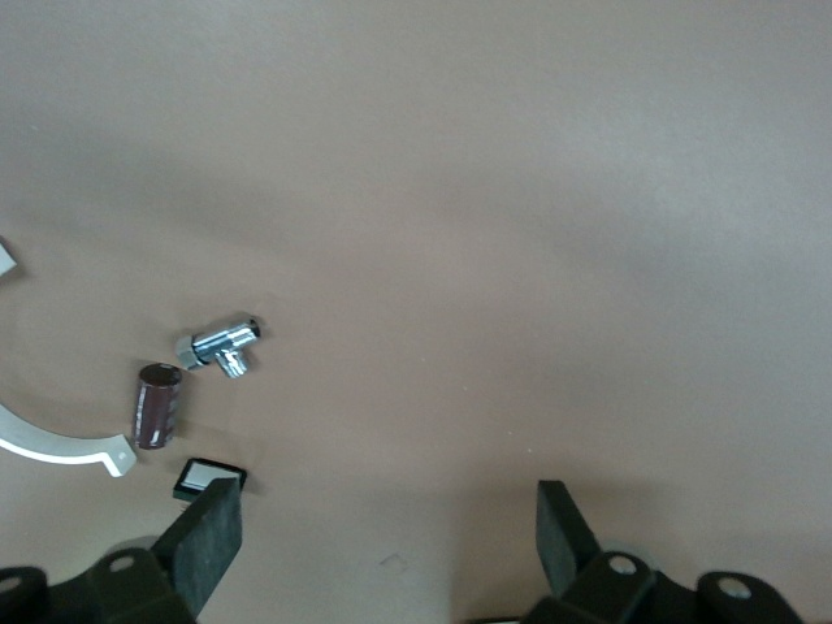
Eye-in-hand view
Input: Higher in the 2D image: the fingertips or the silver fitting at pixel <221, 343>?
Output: The silver fitting at pixel <221, 343>.
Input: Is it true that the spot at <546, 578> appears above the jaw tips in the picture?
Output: No.
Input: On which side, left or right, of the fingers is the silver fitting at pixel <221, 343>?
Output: Left.
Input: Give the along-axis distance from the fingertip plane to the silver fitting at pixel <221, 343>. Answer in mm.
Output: 198 millimeters.
